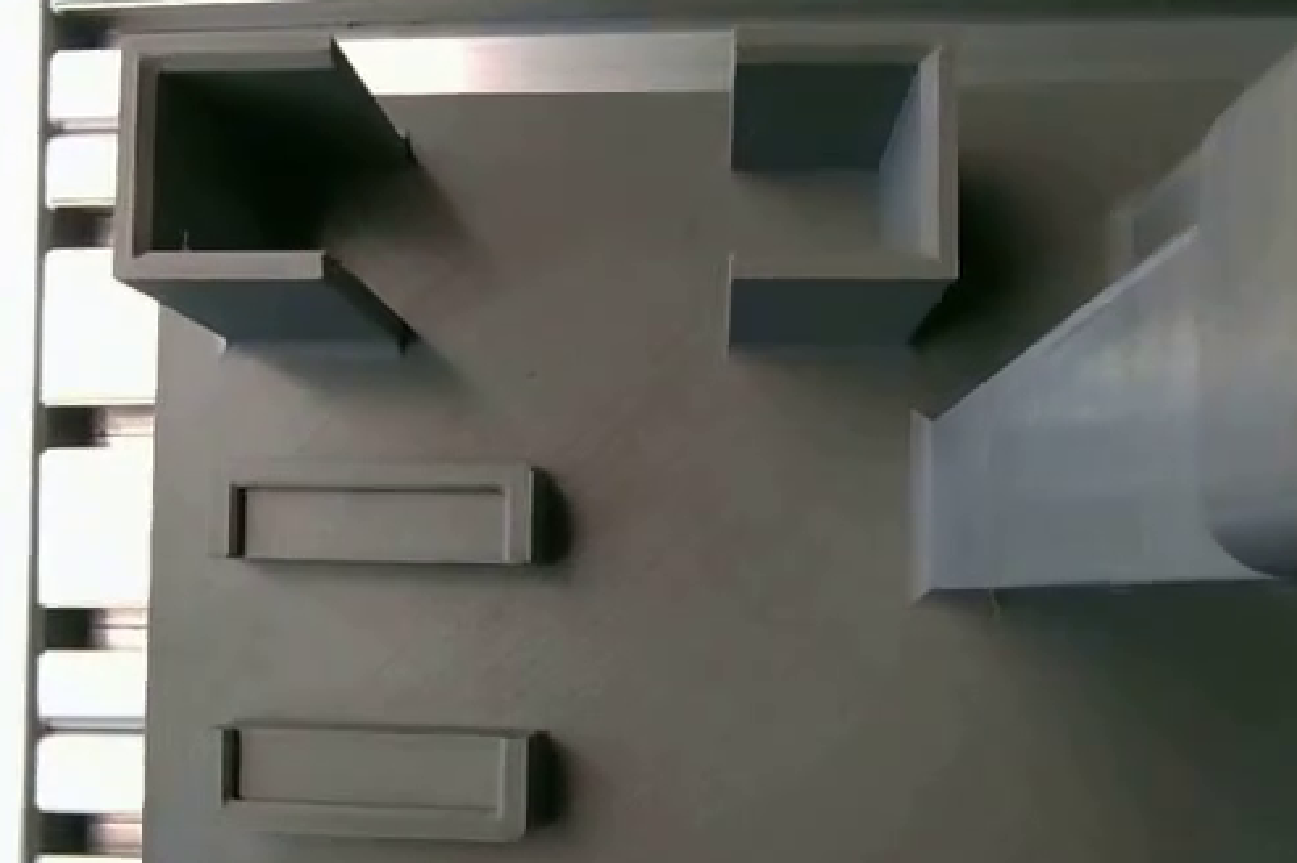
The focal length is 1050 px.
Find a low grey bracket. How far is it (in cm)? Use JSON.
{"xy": [322, 514], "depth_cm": 18.3}
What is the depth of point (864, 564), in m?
0.19
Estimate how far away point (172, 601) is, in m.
0.19
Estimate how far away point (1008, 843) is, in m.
0.18
